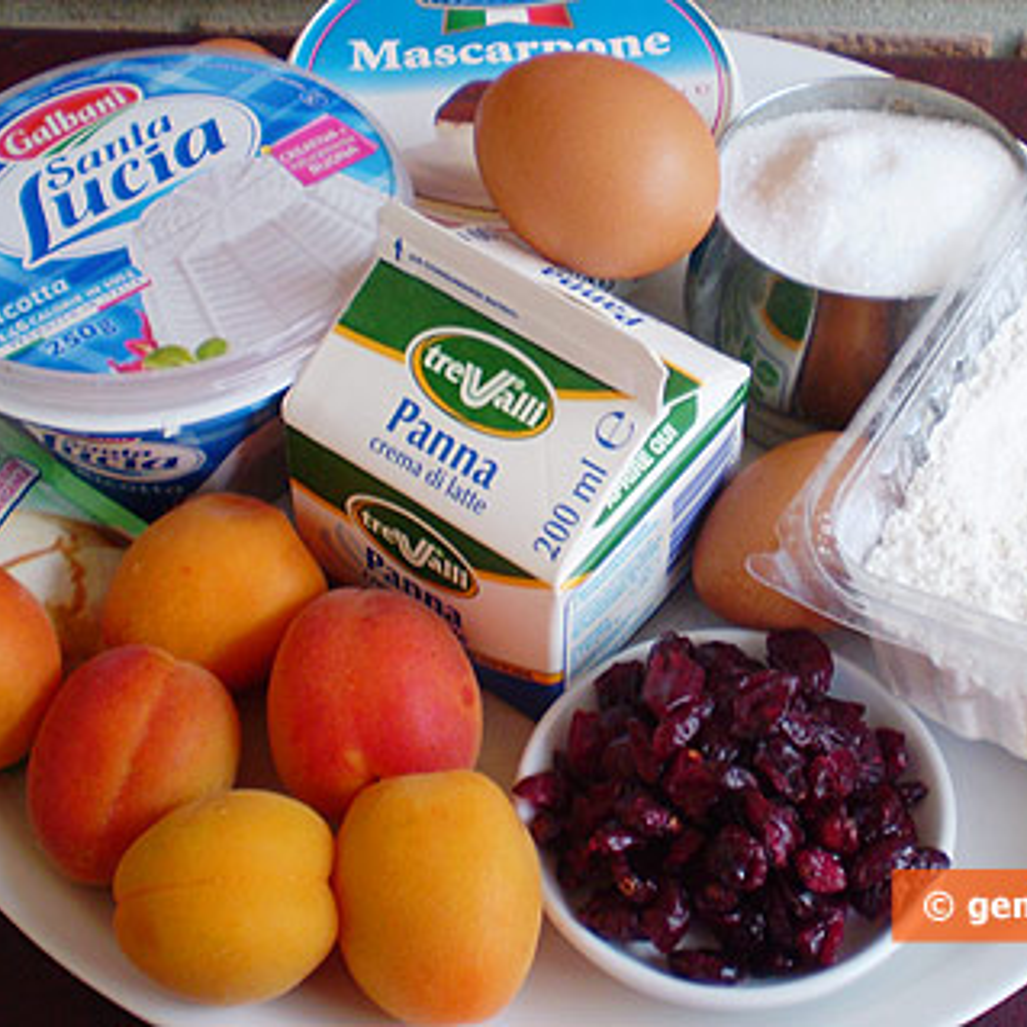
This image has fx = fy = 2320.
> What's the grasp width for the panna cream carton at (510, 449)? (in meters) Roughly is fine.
0.08 meters wide.
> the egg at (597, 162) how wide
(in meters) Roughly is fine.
Somewhere near 0.05 meters.
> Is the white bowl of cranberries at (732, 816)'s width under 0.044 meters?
No
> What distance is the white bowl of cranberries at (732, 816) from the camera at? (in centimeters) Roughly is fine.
46 centimeters or so.
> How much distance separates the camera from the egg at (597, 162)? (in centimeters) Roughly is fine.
Maybe 51 centimeters.
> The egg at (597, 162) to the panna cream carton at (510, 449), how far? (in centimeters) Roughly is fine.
That's roughly 7 centimeters.
